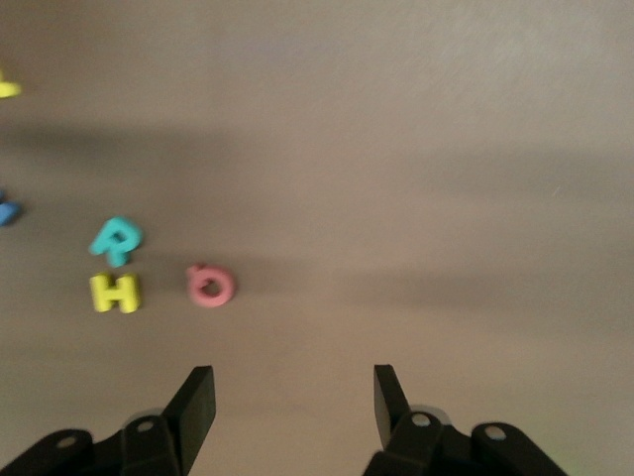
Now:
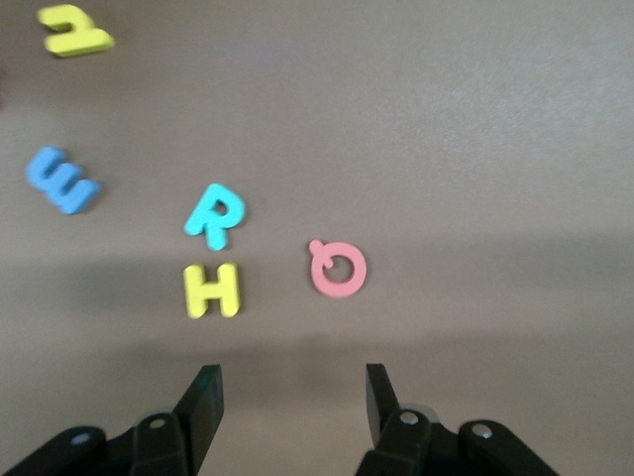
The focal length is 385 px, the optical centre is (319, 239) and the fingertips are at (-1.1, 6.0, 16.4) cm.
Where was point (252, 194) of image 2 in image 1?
[147, 225]
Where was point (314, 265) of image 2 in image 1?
[192, 283]
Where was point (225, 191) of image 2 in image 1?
[122, 225]
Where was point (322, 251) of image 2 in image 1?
[199, 274]
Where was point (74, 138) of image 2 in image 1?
out of view
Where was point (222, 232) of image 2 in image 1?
[120, 254]
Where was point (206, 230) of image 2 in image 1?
[106, 253]
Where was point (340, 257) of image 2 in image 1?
[213, 279]
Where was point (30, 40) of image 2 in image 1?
out of view
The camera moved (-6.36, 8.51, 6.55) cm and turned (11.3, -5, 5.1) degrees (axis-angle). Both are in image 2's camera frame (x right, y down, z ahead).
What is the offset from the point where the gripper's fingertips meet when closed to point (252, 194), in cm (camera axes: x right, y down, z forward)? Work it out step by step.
Match in image 1: (147, 225)
Lens distortion: small
Without the rotation = (147, 225) rotated by (-11.3, 5, -5.1) degrees = (186, 314)
Shift in y = 314 − 194 = 120 px
Pixels from centre = 314 − 239 = 75 px
Depth = (focal length × move down − pixels from centre × move ahead) ÷ shift = (385 × 8.51 − 75 × 6.55) ÷ 120 = (3276.35 − 491.25) ÷ 120 = 2785.1 ÷ 120 = 23.2 cm
Right of the camera = (x − centre x) × depth ÷ focal length = (252 − 319) × 23.2 ÷ 385 = -4.0 cm
Down from the camera = (y − centre y) × depth ÷ focal length = (194 − 239) × 23.2 ÷ 385 = -2.7 cm
Offset = (right, down, depth) − fingertips = (-4.0, -2.7, 23.2) − (-1.1, 6.0, 16.4) = (-2.9, -8.7, 6.8) cm
If I closed now, would that point be between the fingertips? no
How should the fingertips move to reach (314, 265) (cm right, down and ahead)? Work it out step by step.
Match in image 1: (192, 283)
Lens distortion: small
Without the rotation = (192, 283) rotated by (-11.3, 5, -5.1) degrees = (231, 371)
Shift in y = 371 − 265 = 106 px
Pixels from centre = 371 − 239 = 132 px
Depth = (focal length × move down − pixels from centre × move ahead) ÷ shift = (385 × 8.51 − 132 × 6.55) ÷ 106 = (3276.35 − 864.6) ÷ 106 = 2411.75 ÷ 106 = 22.8 cm
Right of the camera = (x − centre x) × depth ÷ focal length = (314 − 319) × 22.8 ÷ 385 = -0.3 cm
Down from the camera = (y − centre y) × depth ÷ focal length = (265 − 239) × 22.8 ÷ 385 = 1.5 cm
Offset = (right, down, depth) − fingertips = (-0.3, 1.5, 22.8) − (-1.1, 6.0, 16.4) = (0.8, -4.5, 6.4) cm
If I closed now, would that point be between the fingertips? no
